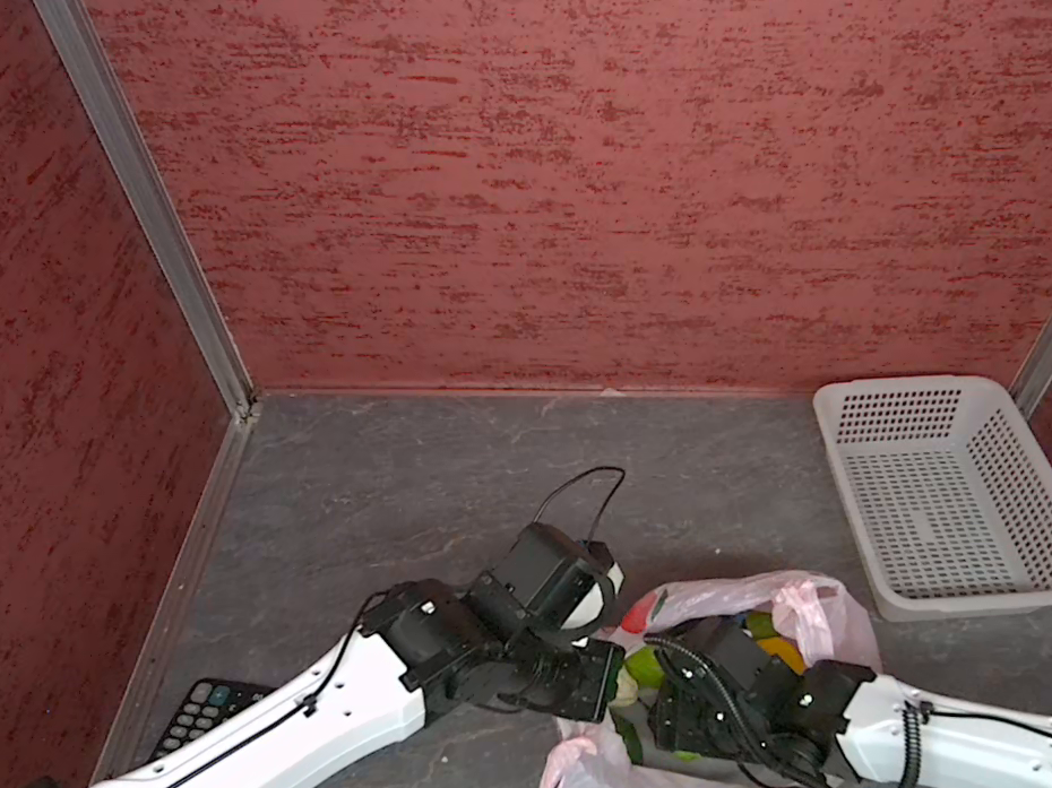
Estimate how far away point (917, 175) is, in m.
0.993
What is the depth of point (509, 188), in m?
0.998
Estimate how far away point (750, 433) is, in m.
1.204
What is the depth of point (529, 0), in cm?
83.5
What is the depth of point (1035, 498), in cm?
102.8
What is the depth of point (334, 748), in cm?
47.6
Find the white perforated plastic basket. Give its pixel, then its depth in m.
(949, 494), 1.122 m
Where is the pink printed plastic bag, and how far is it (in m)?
(592, 778), 0.671 m
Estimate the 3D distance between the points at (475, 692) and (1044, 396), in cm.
106.6
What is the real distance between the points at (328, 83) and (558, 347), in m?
0.455
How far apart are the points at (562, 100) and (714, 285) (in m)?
0.325
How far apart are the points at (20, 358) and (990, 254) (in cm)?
113.6
